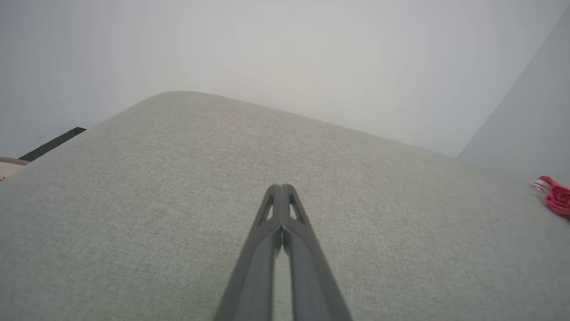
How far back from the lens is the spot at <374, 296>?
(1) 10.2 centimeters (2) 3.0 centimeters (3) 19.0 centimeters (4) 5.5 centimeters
(3)
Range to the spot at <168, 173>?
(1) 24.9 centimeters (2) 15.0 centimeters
(1)
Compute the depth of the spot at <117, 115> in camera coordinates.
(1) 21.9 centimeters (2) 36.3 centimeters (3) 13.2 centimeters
(2)
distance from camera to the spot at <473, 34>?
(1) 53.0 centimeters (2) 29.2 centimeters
(1)
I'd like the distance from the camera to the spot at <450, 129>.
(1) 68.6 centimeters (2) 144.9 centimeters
(1)
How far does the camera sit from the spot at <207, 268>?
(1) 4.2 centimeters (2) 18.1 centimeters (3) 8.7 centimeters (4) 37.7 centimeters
(2)
